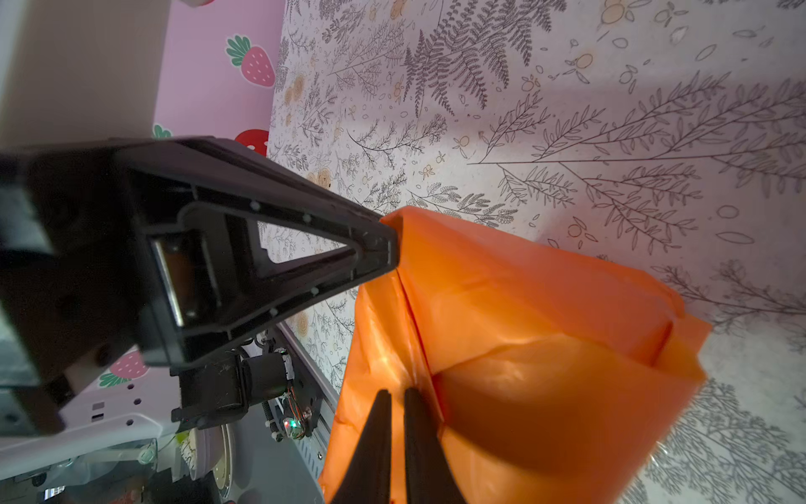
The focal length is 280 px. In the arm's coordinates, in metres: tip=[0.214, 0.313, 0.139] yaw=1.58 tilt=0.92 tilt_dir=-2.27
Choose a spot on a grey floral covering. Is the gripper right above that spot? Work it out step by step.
Grey floral covering: at (603, 128)
Spot straight below the gripper: (540, 342)
Gap right in the image ≈ 0.040 m
Gap up in the image ≈ 0.124 m
Image right, in the arm's axes = (cos(yaw), sin(yaw)) = (cos(1.58), sin(1.58)) = (-0.009, 1.000)
Image up, in the arm's axes = (-sin(yaw), cos(yaw)) = (-1.000, -0.009)
Move = gap right × image right + gap up × image up = 0.040 × (-0.009, 1.000) + 0.124 × (-1.000, -0.009) = (-0.124, 0.039) m
New position = tip + move = (0.214, 0.313) + (-0.124, 0.039) = (0.090, 0.352) m
Length of the move = √((-0.124)² + 0.039²) = 0.130 m
Lined up (within 0.02 m)? 0.130 ≥ 0.02, so no
